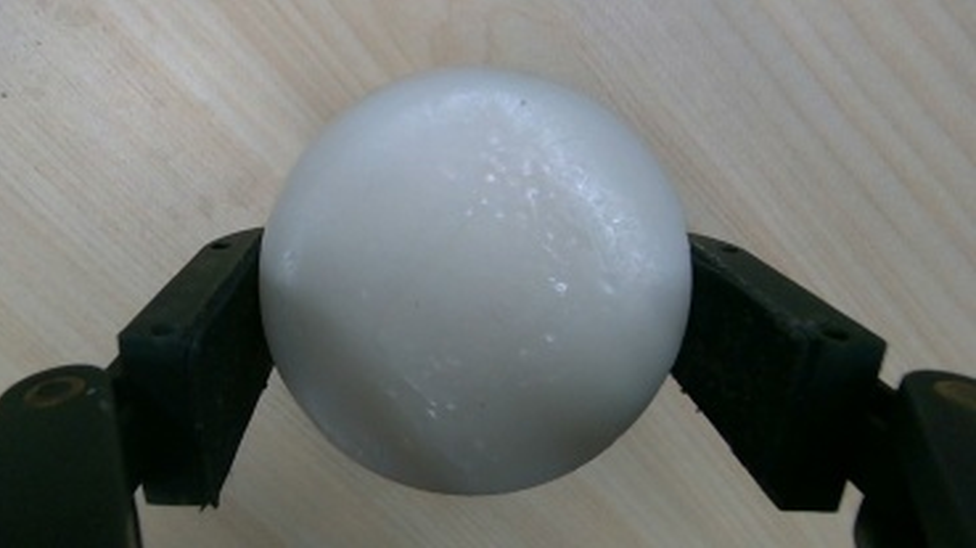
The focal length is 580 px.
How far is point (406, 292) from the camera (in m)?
0.073
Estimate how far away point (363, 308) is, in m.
0.074
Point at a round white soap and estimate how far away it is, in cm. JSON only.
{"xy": [474, 266], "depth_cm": 7.2}
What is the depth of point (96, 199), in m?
0.153
